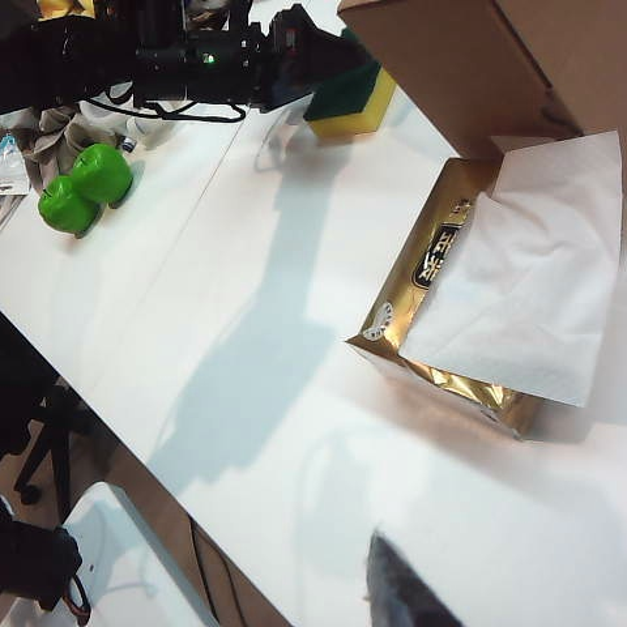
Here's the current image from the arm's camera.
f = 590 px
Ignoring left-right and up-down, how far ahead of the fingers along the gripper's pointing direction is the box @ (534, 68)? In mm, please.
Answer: 222 mm
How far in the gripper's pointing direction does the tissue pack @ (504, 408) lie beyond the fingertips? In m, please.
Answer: 0.165 m
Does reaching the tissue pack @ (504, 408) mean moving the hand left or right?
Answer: right
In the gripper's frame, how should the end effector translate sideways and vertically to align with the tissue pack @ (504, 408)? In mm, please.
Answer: 141 mm right, then 111 mm down
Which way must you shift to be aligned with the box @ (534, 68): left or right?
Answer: right
